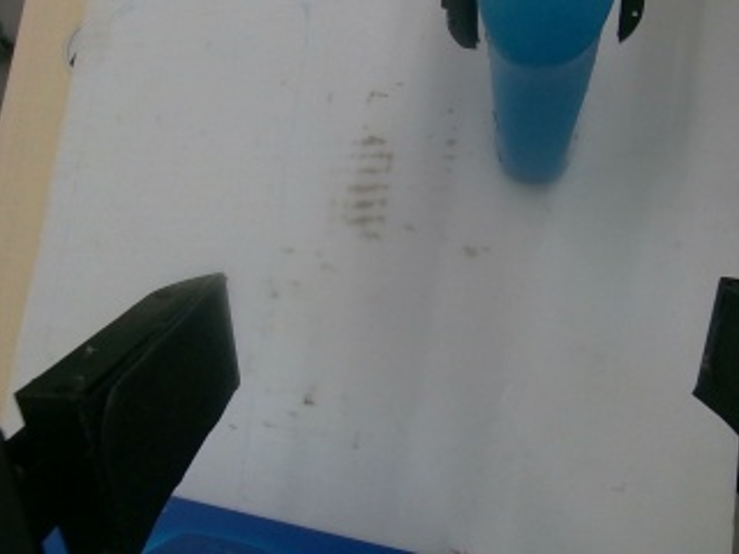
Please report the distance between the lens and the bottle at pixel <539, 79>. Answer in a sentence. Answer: The distance from the camera to the bottle at pixel <539, 79> is 0.193 m.
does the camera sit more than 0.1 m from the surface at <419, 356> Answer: yes
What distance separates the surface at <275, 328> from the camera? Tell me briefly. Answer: The surface at <275, 328> is at a depth of 0.349 m.
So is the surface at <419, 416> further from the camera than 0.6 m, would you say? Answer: no
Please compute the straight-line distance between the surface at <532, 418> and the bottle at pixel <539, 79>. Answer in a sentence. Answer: A straight line from the surface at <532, 418> to the bottle at pixel <539, 79> would be 0.195 m long.
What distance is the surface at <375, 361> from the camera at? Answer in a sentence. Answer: Looking through the camera, the surface at <375, 361> is about 0.326 m away.
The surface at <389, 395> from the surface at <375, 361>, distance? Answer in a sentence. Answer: As the crow flies, the surface at <389, 395> to the surface at <375, 361> is 0.024 m.
